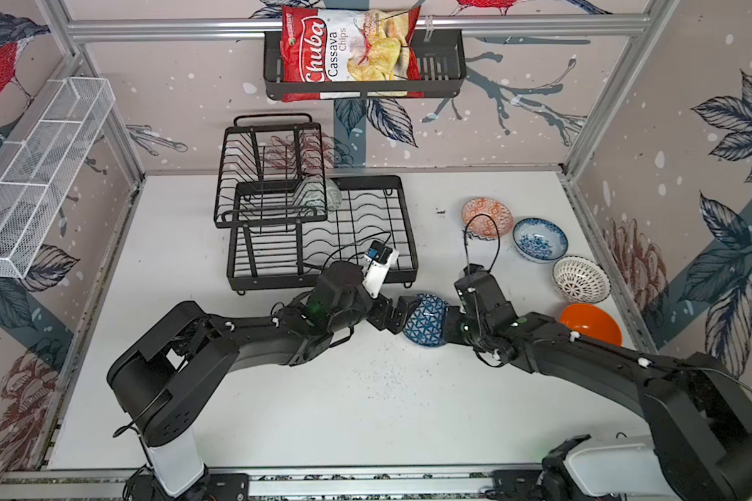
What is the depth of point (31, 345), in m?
0.86
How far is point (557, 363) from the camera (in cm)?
59.1
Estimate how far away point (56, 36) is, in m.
0.95
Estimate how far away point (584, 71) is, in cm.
106.7
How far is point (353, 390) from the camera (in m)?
0.86
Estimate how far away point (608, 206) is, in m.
1.13
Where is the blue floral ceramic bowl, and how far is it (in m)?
(539, 238), 1.077 m
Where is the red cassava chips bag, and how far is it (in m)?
(319, 46), 0.909 m
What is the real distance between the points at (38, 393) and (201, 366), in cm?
60.8
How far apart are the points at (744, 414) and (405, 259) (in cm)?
64.5
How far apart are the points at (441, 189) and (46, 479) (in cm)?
103.5
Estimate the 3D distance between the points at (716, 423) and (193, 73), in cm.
108.6
